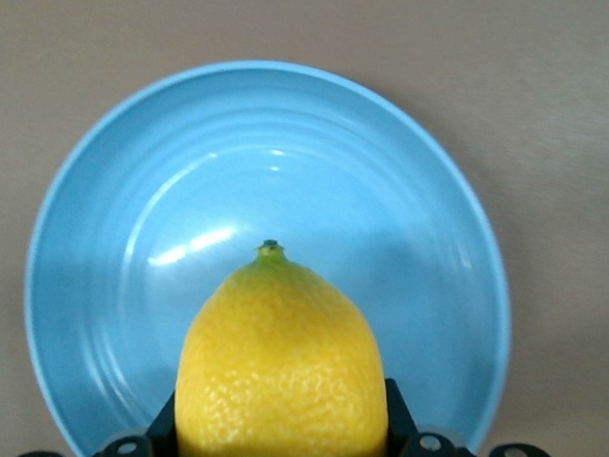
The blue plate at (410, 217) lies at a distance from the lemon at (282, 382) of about 3.6 in.
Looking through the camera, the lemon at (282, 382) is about 4.4 in away.
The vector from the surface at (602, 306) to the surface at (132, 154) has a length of 7.9 in.
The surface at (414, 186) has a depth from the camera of 6.9 in.
